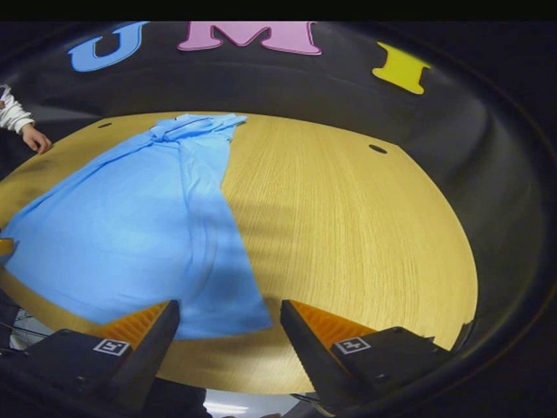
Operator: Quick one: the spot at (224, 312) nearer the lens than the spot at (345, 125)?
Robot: yes
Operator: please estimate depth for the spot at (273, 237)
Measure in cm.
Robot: around 21.1 cm
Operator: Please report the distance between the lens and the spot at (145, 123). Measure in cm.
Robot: around 45.9 cm
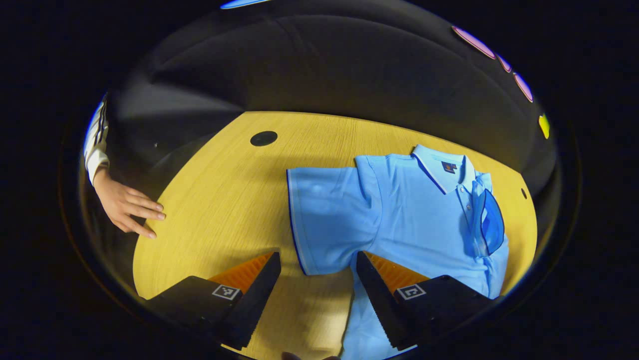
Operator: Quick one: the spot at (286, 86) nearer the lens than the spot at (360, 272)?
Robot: no
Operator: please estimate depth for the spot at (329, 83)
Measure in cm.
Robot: around 24.8 cm
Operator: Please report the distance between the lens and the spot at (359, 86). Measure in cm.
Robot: around 24.1 cm
